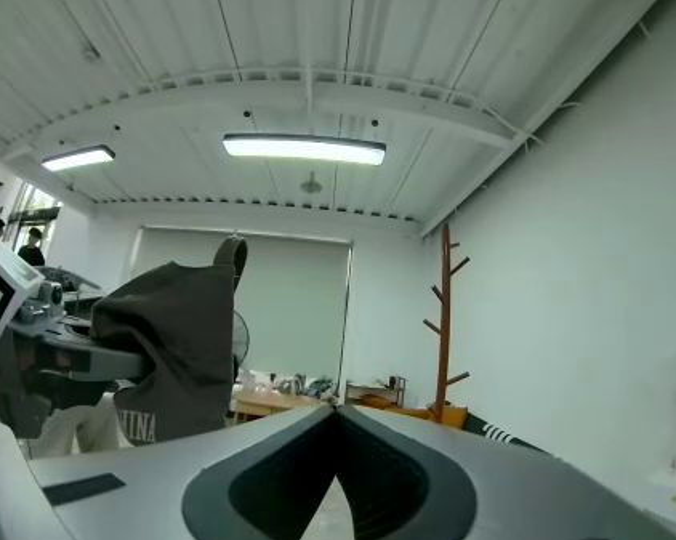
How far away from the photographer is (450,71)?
1.21 metres

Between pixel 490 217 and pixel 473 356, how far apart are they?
1271 mm

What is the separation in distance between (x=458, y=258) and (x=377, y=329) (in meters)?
1.29

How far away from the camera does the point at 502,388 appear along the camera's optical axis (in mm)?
1479

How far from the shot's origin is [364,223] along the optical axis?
10.473 ft

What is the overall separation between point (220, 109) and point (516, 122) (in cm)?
207.9

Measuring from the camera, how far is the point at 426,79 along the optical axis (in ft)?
4.26

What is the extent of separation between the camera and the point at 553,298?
3.925 ft

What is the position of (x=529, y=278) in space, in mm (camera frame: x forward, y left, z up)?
(1430, -1344, -41)

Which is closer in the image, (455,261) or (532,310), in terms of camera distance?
(532,310)

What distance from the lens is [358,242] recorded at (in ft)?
10.43

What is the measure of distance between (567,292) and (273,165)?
2.65 meters

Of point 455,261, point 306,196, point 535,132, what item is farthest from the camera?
point 306,196

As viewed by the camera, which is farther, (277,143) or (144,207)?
(144,207)

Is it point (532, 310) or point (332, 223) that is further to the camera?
point (332, 223)

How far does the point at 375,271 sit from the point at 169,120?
2.74 m

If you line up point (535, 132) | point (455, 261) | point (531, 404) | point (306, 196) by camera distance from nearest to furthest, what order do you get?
point (531, 404), point (535, 132), point (455, 261), point (306, 196)

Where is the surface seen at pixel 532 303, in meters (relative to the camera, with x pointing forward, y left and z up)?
(1.364, -1.323, -0.215)

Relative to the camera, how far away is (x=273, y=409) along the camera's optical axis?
2240 millimetres

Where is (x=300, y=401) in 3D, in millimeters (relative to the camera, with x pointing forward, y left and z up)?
(2517, 437, -1491)

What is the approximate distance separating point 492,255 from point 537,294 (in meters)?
0.61

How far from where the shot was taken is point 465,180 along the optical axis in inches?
81.02

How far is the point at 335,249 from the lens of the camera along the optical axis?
3261 mm
